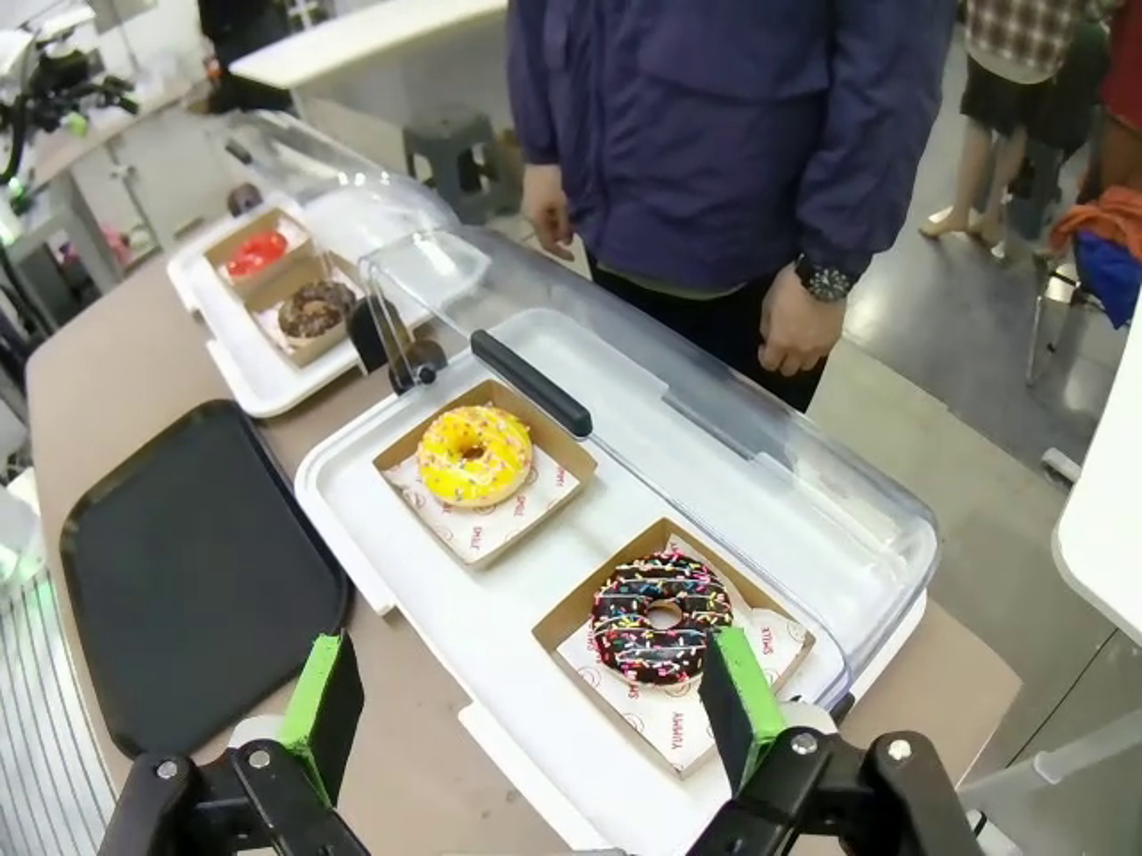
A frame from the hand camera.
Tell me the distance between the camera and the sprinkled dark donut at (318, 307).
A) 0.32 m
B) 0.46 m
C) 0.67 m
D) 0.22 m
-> C
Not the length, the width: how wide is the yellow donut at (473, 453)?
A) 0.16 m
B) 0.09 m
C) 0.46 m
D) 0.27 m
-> B
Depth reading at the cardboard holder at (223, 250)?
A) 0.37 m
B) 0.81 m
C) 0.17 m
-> B
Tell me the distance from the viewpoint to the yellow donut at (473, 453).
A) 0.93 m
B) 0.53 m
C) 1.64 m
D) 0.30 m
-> B
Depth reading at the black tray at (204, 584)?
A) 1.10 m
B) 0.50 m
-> B
